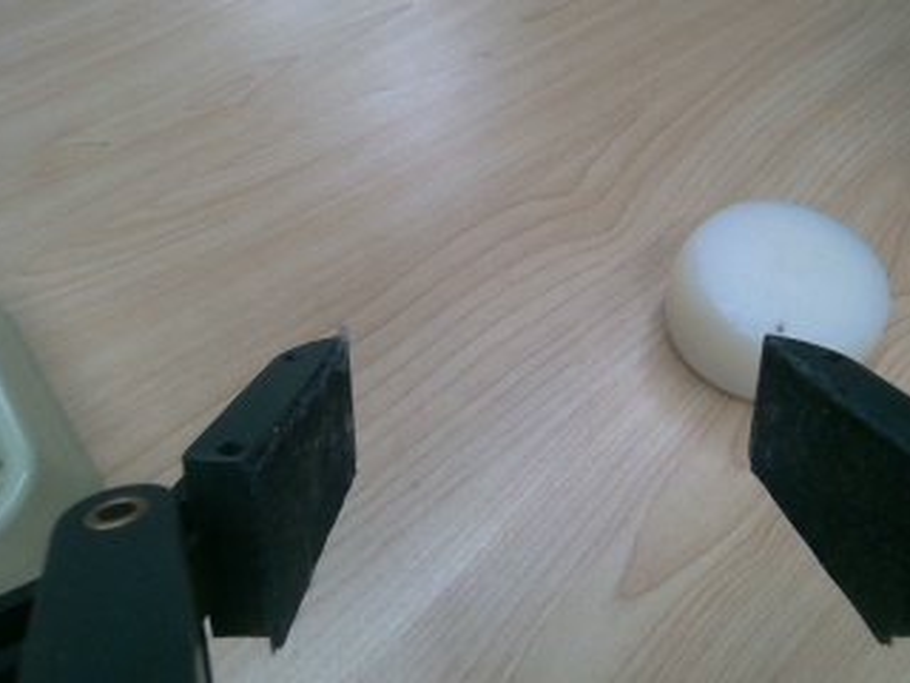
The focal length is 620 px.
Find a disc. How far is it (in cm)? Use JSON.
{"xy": [777, 291], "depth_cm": 18.2}
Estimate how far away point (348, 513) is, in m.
0.185
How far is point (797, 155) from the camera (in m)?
0.265
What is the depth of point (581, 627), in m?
0.167
